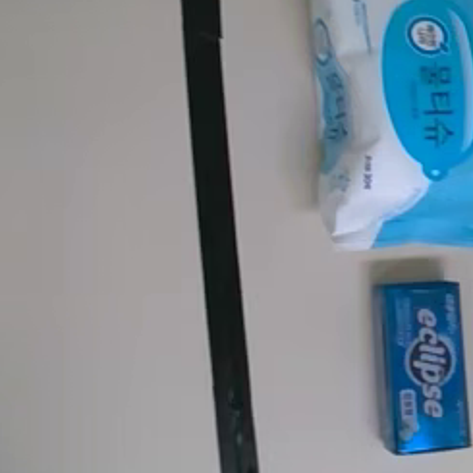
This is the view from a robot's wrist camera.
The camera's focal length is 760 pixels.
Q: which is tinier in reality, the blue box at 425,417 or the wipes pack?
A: The blue box
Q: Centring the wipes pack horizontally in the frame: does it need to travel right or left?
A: Left
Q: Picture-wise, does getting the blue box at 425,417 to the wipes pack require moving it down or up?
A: Up
